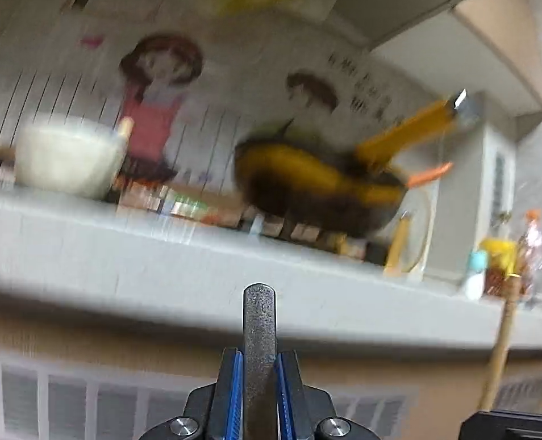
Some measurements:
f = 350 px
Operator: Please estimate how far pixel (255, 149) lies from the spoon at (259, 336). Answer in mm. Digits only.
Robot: 422
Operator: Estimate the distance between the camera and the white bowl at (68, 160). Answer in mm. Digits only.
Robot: 260
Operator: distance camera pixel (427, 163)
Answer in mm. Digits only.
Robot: 1101
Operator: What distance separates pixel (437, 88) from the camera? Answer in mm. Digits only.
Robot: 1096
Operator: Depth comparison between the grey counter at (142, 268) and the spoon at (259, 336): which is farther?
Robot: grey counter
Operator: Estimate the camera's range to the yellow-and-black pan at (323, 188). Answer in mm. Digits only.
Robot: 481
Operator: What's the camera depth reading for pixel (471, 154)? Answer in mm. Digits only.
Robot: 1007
